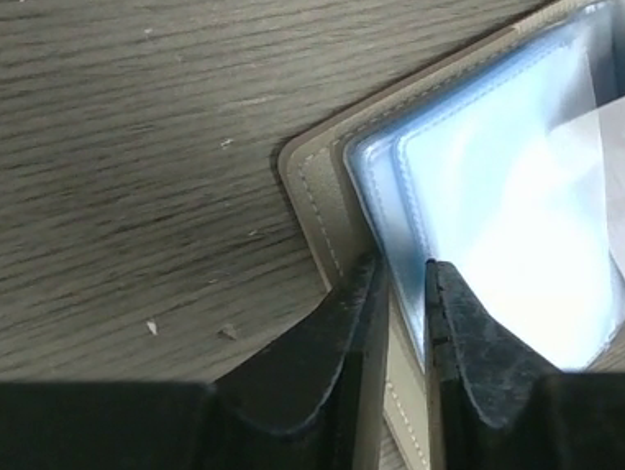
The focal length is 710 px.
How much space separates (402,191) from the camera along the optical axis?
5.54 inches

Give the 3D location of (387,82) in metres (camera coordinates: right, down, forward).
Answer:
(0.015, -0.030, 0.138)

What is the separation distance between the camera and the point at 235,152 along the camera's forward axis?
12.9cm

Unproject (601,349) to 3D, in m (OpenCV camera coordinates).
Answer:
(0.081, 0.032, 0.191)

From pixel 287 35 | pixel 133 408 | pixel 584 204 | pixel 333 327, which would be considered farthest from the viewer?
pixel 584 204

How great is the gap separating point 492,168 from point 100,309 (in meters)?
0.081

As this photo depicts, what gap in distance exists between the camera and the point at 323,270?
147mm

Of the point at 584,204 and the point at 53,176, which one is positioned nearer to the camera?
the point at 53,176

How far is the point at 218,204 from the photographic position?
0.433 feet

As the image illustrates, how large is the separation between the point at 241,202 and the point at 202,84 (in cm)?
2.4

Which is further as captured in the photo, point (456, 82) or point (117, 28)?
point (456, 82)

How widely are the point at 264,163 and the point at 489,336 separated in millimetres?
56

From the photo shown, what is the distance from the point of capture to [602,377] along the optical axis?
0.034m

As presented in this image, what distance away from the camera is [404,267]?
148 millimetres

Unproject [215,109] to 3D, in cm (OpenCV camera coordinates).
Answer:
(-1.6, -2.2, 12.4)

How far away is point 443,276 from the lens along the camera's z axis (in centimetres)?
12.9

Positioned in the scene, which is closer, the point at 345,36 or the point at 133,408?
the point at 133,408

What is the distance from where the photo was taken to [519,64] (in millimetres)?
142

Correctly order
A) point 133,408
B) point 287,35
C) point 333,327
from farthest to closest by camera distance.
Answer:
point 287,35 → point 333,327 → point 133,408

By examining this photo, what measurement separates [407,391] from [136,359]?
66mm

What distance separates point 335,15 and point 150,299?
61mm

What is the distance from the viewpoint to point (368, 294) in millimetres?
122
